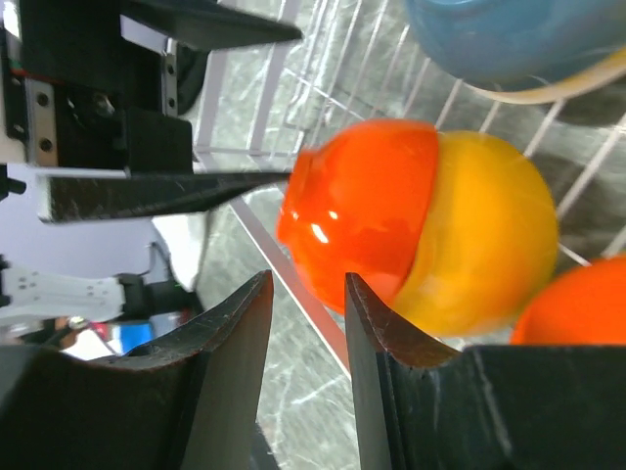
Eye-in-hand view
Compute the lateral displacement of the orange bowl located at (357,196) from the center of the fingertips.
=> Right by 2.0 cm
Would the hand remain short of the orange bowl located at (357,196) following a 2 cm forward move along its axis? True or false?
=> True
